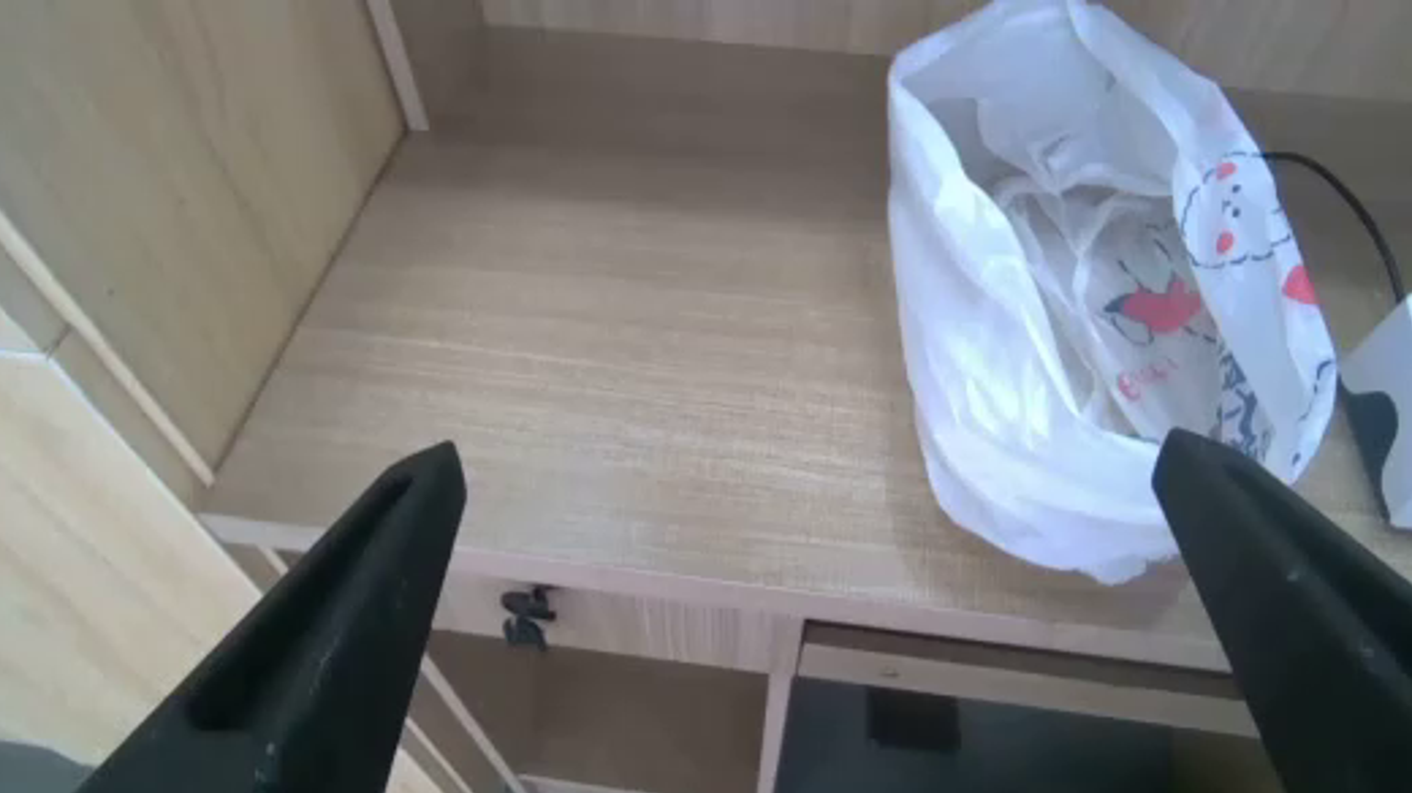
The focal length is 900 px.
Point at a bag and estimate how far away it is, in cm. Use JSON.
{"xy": [1046, 465], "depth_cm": 37.5}
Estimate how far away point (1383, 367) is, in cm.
45.9
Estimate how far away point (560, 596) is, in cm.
47.7
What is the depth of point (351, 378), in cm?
49.2
